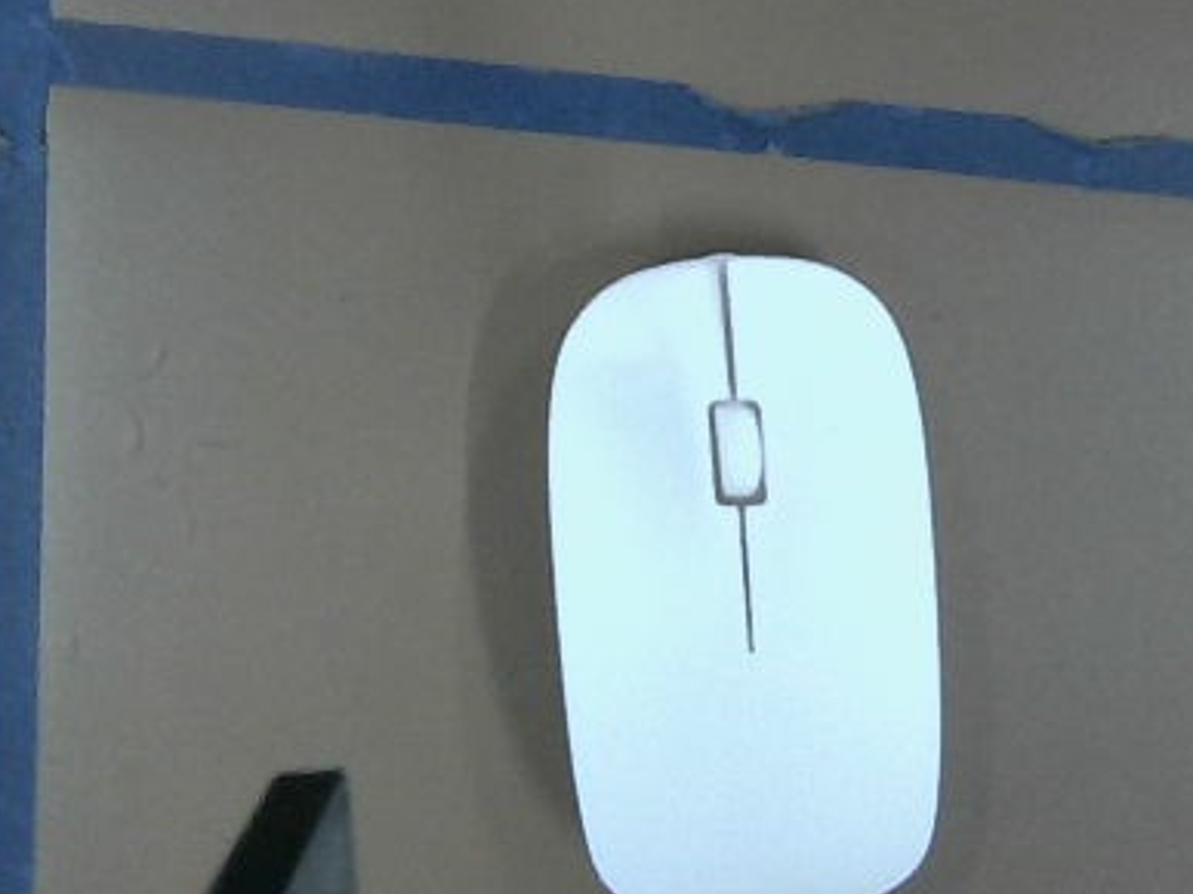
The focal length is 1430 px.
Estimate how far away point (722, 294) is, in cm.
21.1
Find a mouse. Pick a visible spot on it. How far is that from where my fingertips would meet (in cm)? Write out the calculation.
Where the fingertips would meet: pixel (777, 793), depth ~ 16.0 cm
Mouse: pixel (738, 433), depth ~ 20.9 cm
Ahead = object depth - fingertip depth = 20.9 - 16.0 = 4.9 cm
Right of the fingertips ~ -0.2 cm
Down from the fingertips ~ -3.5 cm
Distance = sqrt(ahead**2 + right**2 + down**2) = sqrt(4.9**2 + (-0.2)**2 + (-3.5)**2) = 6.0 cm
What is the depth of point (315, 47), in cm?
21.8
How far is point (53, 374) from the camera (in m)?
0.229
